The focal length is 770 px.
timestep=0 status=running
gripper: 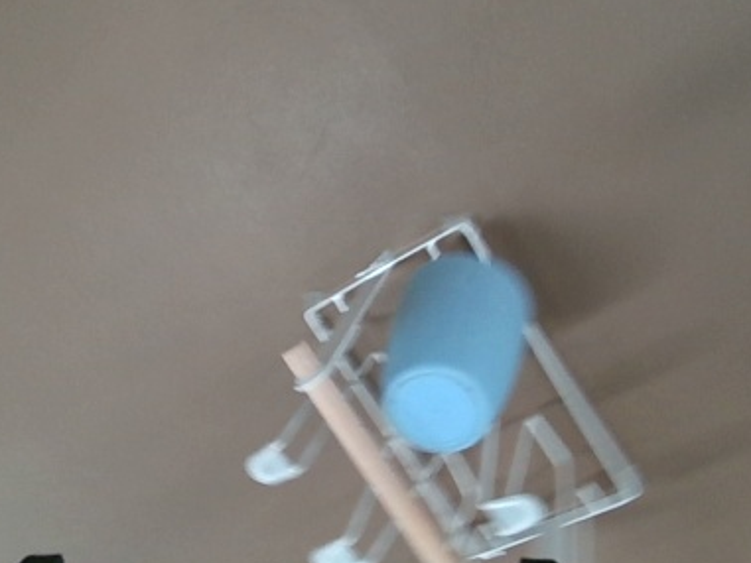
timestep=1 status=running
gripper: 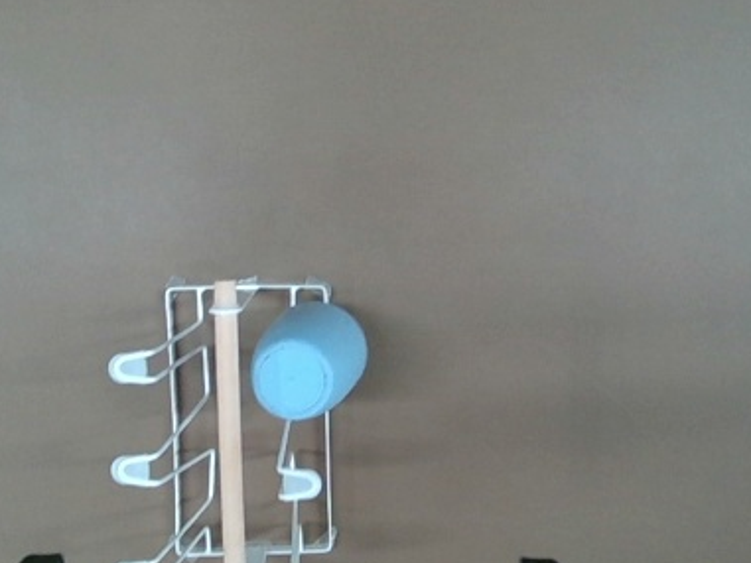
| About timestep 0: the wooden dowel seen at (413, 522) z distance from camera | 38cm. |
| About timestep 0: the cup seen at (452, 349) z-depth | 37cm. |
